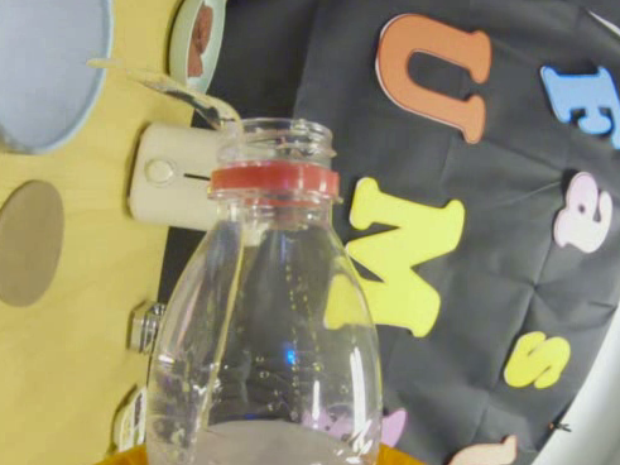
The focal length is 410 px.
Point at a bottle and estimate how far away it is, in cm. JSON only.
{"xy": [267, 369], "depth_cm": 8.7}
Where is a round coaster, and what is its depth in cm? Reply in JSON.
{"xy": [25, 236], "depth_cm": 28.3}
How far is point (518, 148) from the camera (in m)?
0.822
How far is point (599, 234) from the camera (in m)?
0.917
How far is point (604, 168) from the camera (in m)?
0.854
